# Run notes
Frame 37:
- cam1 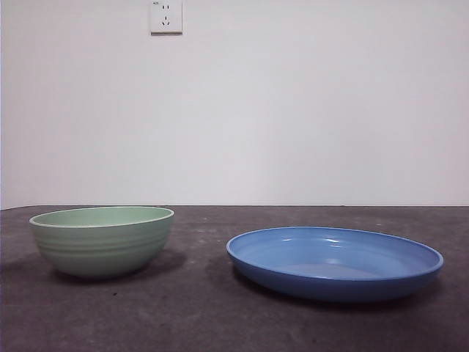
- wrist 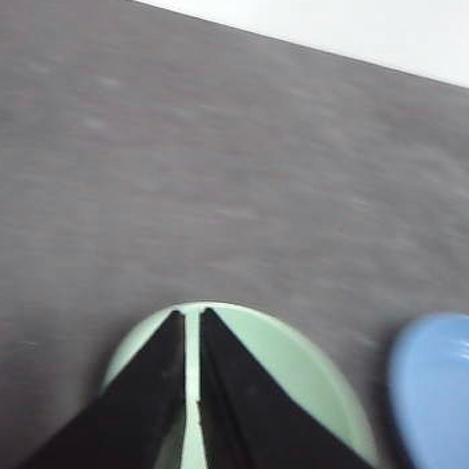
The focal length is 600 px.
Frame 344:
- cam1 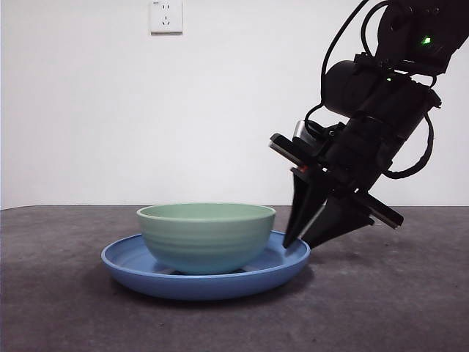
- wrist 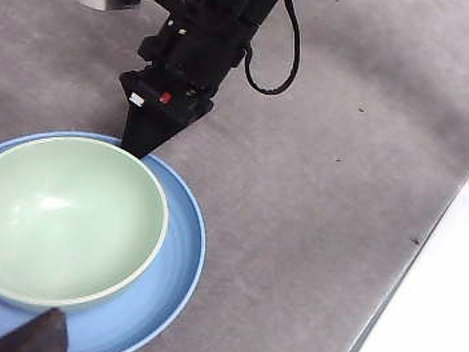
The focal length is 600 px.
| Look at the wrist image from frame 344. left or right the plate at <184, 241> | left |
